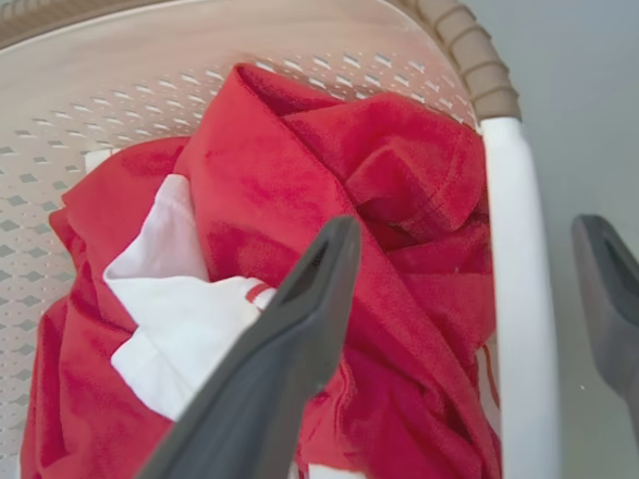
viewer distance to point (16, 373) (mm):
293
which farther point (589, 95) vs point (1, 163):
point (1, 163)
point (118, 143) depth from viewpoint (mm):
274
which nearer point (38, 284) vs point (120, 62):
point (120, 62)
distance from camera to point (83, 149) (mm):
279
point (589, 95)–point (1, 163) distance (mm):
266
